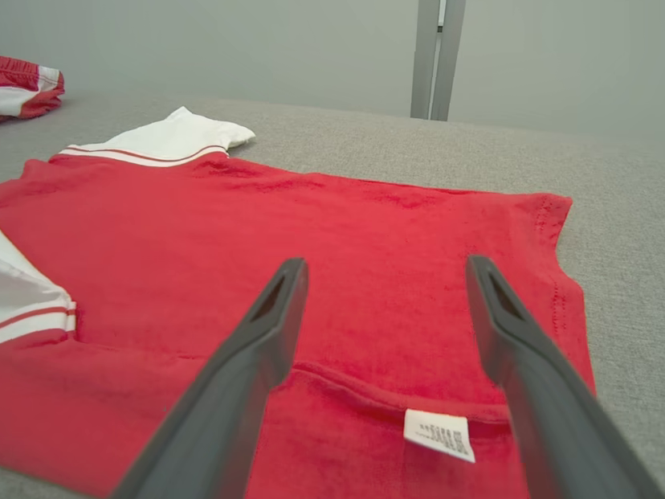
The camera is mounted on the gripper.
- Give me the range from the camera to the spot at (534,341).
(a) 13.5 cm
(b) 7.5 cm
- b
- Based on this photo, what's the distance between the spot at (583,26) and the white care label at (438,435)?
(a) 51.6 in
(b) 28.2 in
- b
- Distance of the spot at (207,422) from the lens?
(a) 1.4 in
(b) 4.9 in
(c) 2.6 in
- c
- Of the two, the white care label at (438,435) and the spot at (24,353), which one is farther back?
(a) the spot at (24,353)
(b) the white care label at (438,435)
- a
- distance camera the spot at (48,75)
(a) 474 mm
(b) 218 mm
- a
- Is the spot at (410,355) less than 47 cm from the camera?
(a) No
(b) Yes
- b
